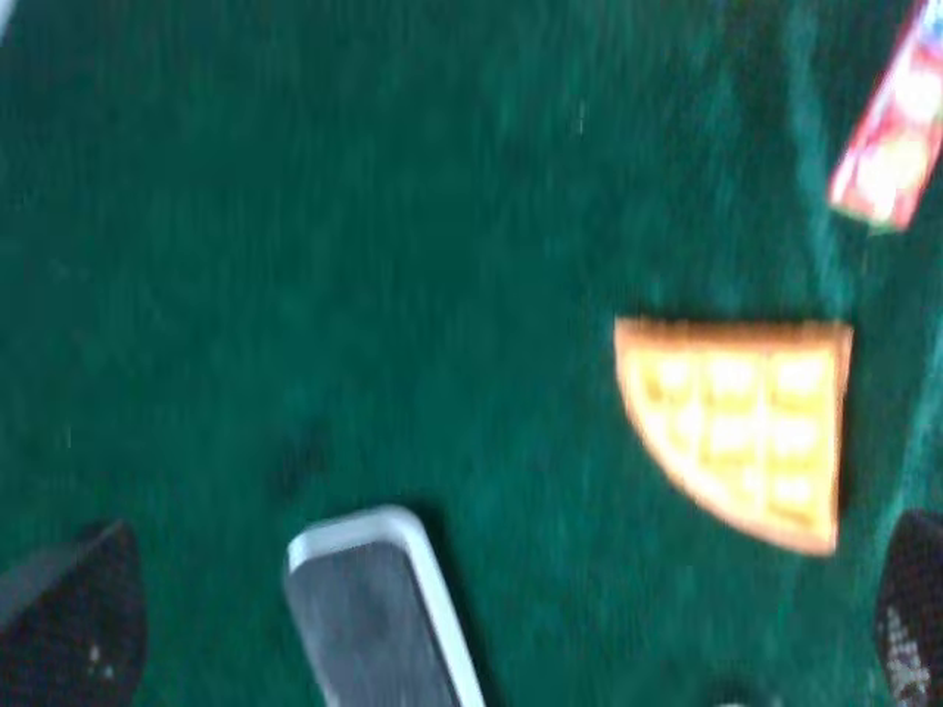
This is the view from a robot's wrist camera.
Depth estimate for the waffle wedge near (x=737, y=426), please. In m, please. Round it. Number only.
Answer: 0.35
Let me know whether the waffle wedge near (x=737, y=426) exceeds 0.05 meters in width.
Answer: Yes.
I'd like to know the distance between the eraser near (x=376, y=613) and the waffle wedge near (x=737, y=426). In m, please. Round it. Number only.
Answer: 0.16
